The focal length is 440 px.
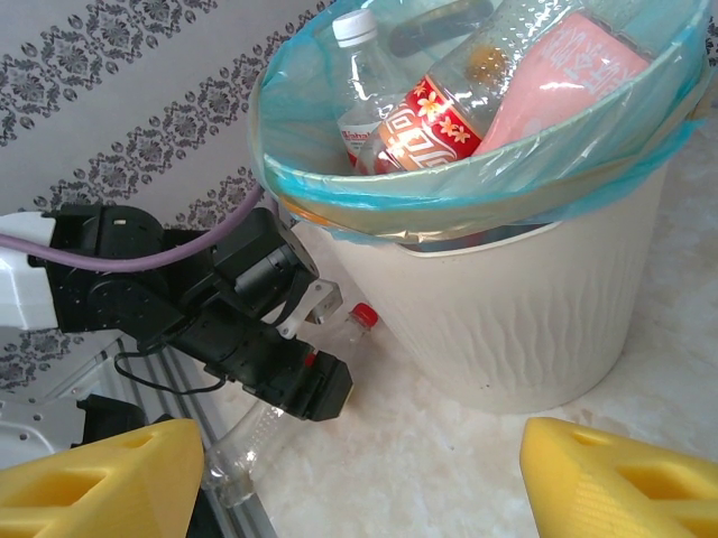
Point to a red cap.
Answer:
[362, 315]

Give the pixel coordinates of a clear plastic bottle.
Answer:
[241,454]

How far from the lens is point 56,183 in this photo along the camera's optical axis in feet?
1.842

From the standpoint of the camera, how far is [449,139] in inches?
10.30

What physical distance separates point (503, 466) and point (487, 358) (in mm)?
123

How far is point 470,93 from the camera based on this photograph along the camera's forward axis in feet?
0.845

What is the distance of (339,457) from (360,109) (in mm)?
326

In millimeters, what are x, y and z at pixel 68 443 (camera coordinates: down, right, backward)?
(138, -237, -356)

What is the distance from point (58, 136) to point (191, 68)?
0.188 meters

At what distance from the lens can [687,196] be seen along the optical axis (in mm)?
478

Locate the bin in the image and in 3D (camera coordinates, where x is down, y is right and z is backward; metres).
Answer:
(527, 313), at (0.025, 0.105, -0.275)

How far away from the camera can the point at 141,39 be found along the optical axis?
547 mm

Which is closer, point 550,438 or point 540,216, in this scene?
point 550,438

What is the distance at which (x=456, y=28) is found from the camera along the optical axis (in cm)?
37.7

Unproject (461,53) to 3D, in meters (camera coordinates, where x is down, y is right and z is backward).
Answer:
(-0.137, 0.063, -0.271)

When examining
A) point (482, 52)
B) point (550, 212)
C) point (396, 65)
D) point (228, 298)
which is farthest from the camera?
point (396, 65)

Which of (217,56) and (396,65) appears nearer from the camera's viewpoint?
(396,65)

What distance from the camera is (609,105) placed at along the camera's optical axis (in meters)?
0.173

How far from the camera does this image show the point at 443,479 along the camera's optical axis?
38.7 centimetres

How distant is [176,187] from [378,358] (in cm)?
40.1
